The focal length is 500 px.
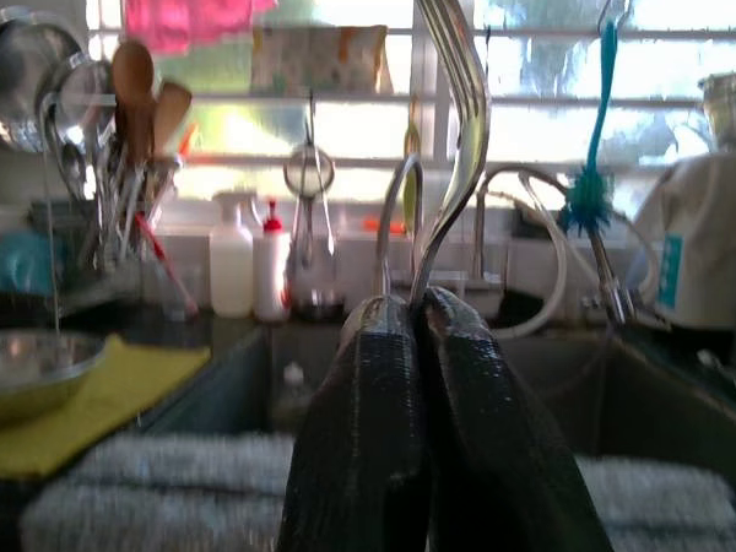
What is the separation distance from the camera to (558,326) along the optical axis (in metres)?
0.749

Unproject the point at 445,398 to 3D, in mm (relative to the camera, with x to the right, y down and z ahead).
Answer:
(10, 16, 64)

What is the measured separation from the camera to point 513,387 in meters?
0.065

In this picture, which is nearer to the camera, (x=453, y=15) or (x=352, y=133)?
(x=453, y=15)

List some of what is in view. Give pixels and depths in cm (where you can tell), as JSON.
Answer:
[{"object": "yellow cloth", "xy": [95, 396], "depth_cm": 45.9}, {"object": "metal utensil", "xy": [459, 133]}, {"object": "crowded utensil rack", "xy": [114, 169], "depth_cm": 70.5}, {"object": "steel bowl", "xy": [27, 355], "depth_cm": 49.3}]

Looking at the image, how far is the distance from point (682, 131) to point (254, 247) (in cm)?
70.0

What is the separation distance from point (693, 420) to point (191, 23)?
2.999 ft

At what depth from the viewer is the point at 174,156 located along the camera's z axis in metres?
0.719

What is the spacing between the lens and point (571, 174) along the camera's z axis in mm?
597

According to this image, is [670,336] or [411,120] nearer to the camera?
[670,336]

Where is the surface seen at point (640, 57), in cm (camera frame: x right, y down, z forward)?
(43.0, -34.5, 75.5)

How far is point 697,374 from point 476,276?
31.3 centimetres

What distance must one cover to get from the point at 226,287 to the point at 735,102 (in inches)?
29.88

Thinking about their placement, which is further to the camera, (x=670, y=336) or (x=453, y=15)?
(x=670, y=336)

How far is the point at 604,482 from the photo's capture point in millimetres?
297

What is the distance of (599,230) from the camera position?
0.602m

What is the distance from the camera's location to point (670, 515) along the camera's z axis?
27.0 cm

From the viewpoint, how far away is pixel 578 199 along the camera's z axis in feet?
1.909
